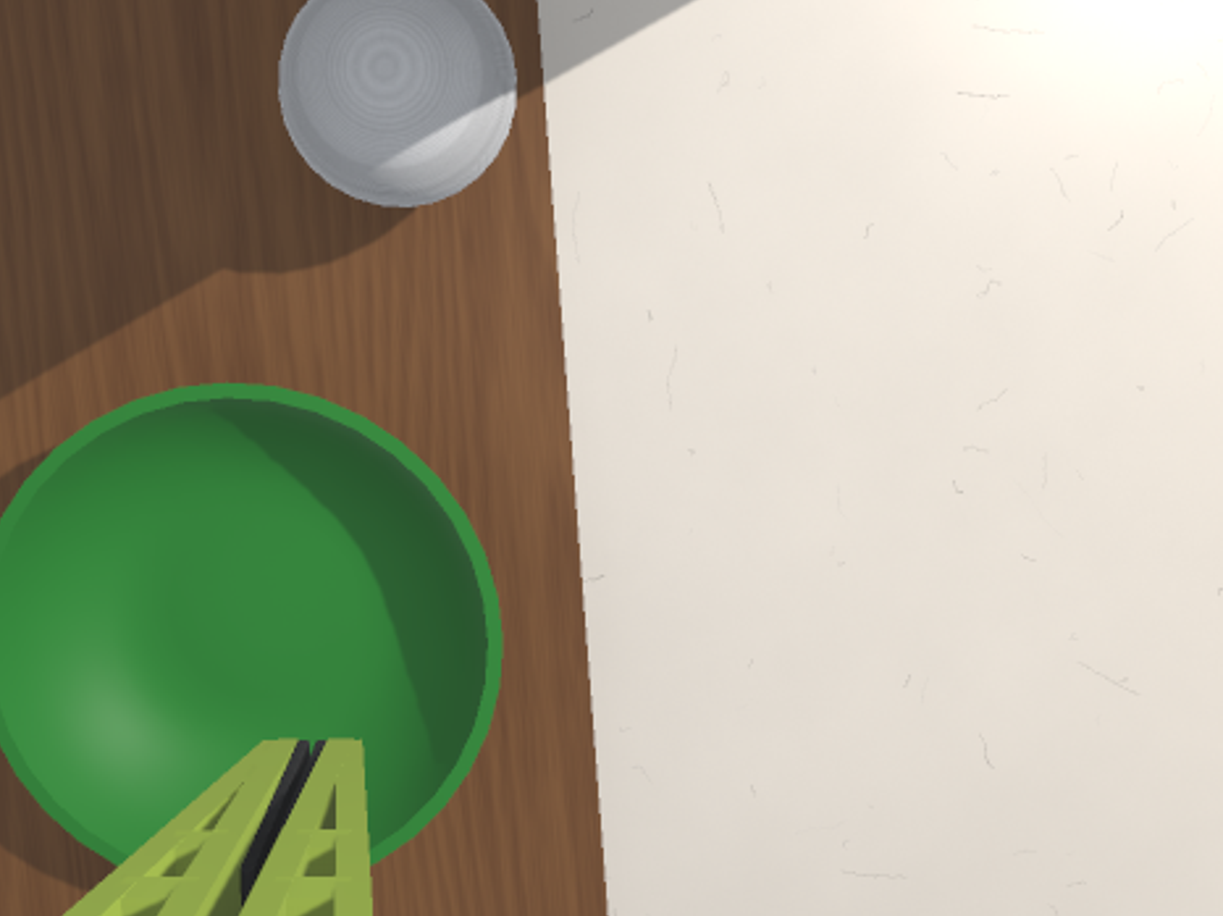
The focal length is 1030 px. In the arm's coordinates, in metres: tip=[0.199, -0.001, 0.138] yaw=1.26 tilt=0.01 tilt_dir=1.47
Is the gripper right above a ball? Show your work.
Ball: pixel (397, 85)
Going straight down, the gripper lands at: (408, 524)
Offset right in the image ≈ 0.004 m
Offset up in the image ≈ 0.085 m
Image right, in the arm's axes = (cos(yaw), sin(yaw)) = (cos(1.26), sin(1.26)) = (0.306, 0.952)
Image up, in the arm's axes = (-sin(yaw), cos(yaw)) = (-0.952, 0.306)
Move = offset right * image right + offset up * image up = 0.004 * (0.306, 0.952) + 0.085 * (-0.952, 0.306) = (-0.080, 0.030) m
New position = tip + move = (0.199, -0.001) + (-0.080, 0.030) = (0.119, 0.029) m
Length of the move = sqrt((-0.080)^2 + 0.030^2) = 0.085 m
Lined up (within 0.02 m)? 0.085 >= 0.02, so no
